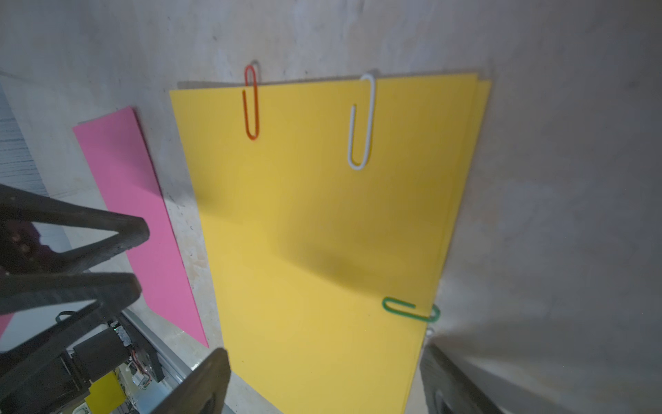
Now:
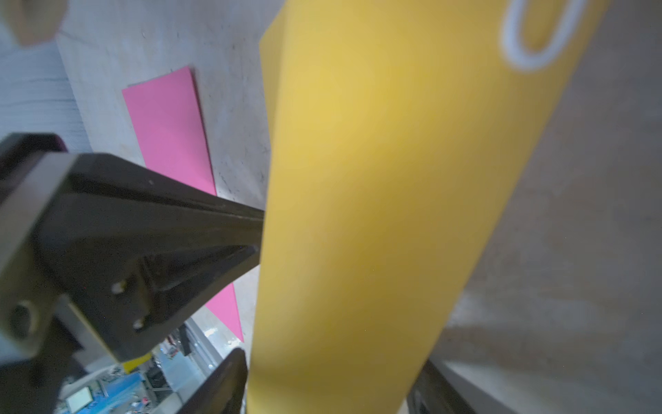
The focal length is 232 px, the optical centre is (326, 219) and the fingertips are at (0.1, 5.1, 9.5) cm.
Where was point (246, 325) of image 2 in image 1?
[208, 329]
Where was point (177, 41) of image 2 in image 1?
[119, 85]
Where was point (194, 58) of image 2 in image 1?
[135, 99]
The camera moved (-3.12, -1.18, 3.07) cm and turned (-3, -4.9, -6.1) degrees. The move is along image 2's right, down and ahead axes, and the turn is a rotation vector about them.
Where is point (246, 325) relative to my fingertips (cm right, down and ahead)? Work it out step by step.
Match in image 1: (208, 329)
Lens distortion: small
Corrected for the turn = (208, 329) rotated by (3, 4.9, 6.1) degrees = (225, 299)
Parallax in y = 299 - 325 = -26 px
Pixels from centre = 299 - 219 = 80 px
Depth = (focal length * move down - pixels from centre * move ahead) / parallax = (232 * (-1.18) - 80 * 3.07) / (-26) = (-273.76 - 245.6) / (-26) = -519.36 / (-26) = 20.0 cm
Right of the camera ~ -7.0 cm
Down from the camera ~ 8.4 cm
Offset = (right, down, depth) - fingertips = (-7.0, 8.4, 20.0) - (0.1, 5.1, 9.5) = (-7.1, 3.3, 10.5) cm
If I closed now, would that point be between the fingertips? no
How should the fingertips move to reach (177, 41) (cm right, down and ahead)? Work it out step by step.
Match in image 1: (119, 85)
Lens distortion: small
Corrected for the turn = (119, 85) rotated by (3, 4.9, 6.1) degrees = (161, 58)
Parallax in y = 58 - 41 = 17 px
Pixels from centre = 58 - 219 = -161 px
Depth = (focal length * move down - pixels from centre * move ahead) / parallax = (232 * (-1.18) - (-161) * 3.07) / 17 = (-273.76 - (-494.27)) / 17 = 220.51 / 17 = 13.0 cm
Right of the camera ~ -8.4 cm
Down from the camera ~ -9.3 cm
Offset = (right, down, depth) - fingertips = (-8.4, -9.3, 13.0) - (0.1, 5.1, 9.5) = (-8.5, -14.4, 3.5) cm
If I closed now, would that point be between the fingertips? no
